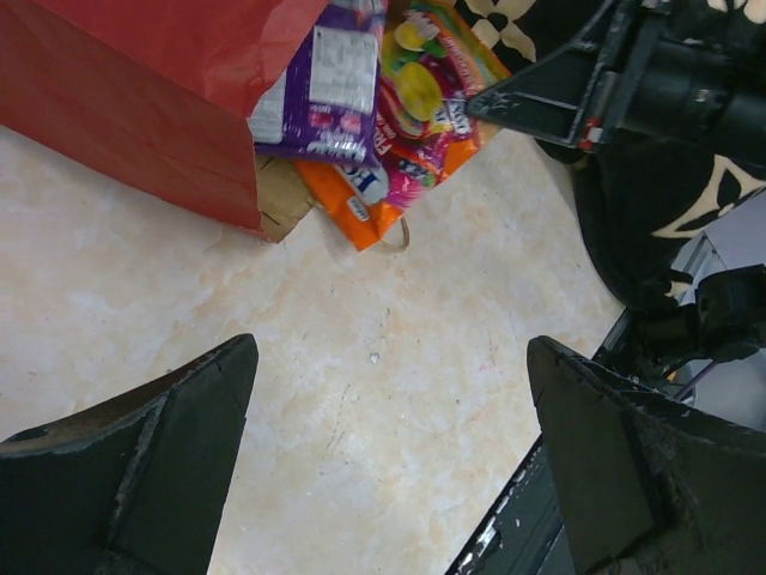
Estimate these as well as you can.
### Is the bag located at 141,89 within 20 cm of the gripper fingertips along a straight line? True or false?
true

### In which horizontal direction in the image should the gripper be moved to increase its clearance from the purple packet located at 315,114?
right

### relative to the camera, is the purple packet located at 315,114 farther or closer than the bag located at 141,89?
farther

